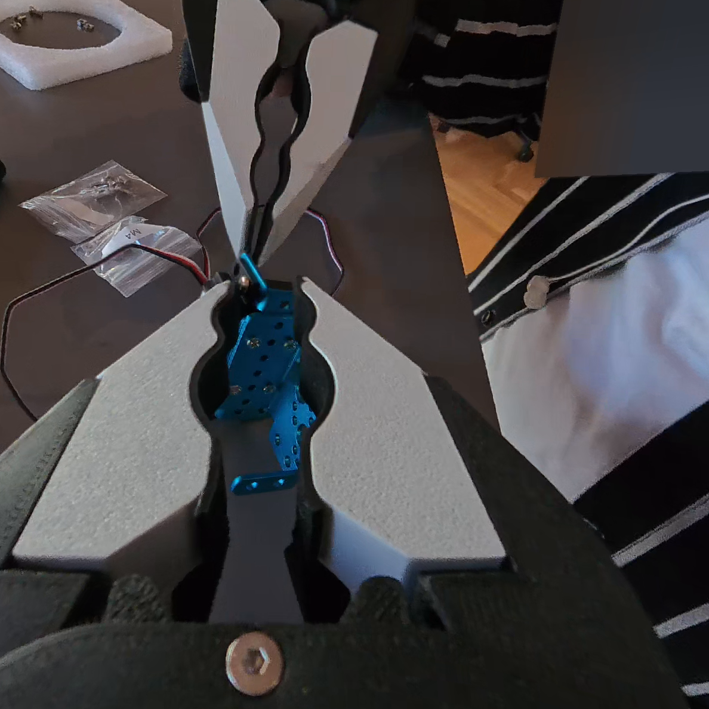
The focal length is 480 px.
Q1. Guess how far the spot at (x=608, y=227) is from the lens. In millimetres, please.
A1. 296 millimetres

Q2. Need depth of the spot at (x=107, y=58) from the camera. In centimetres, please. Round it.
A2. 29 centimetres

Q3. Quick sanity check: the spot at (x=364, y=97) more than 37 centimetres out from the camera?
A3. no

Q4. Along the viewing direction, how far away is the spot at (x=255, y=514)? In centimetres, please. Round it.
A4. 17 centimetres

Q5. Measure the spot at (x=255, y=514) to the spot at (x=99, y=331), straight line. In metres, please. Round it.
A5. 0.10 metres

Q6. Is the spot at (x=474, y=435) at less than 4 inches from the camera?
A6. yes

